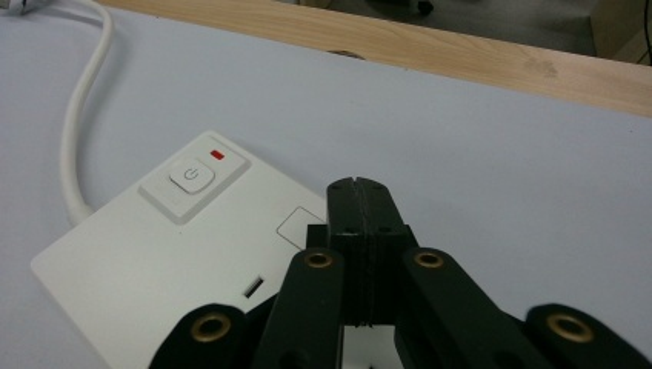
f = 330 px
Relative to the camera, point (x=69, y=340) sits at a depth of 12.1 cm.
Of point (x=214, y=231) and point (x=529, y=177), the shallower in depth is point (x=214, y=231).
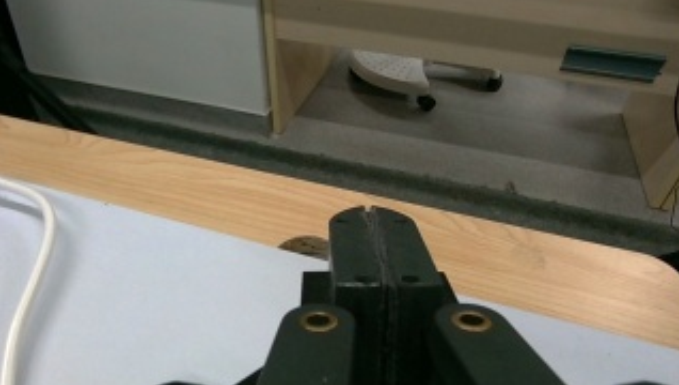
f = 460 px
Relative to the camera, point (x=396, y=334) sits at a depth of 7.9 cm.
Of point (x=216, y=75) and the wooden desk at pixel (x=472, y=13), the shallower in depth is the wooden desk at pixel (x=472, y=13).
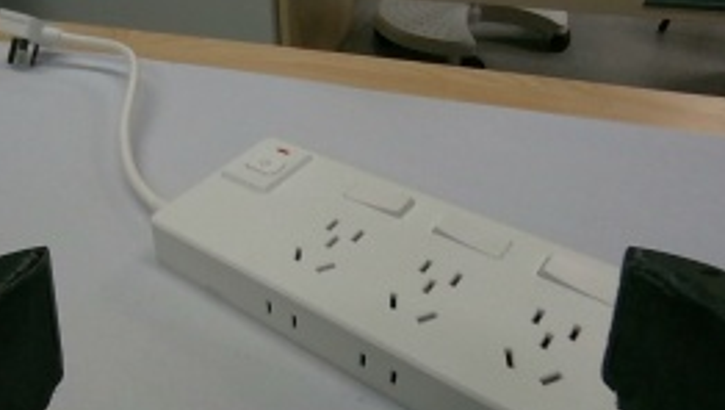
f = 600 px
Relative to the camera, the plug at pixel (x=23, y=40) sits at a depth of 42.4 cm.
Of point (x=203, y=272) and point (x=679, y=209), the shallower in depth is point (x=203, y=272).
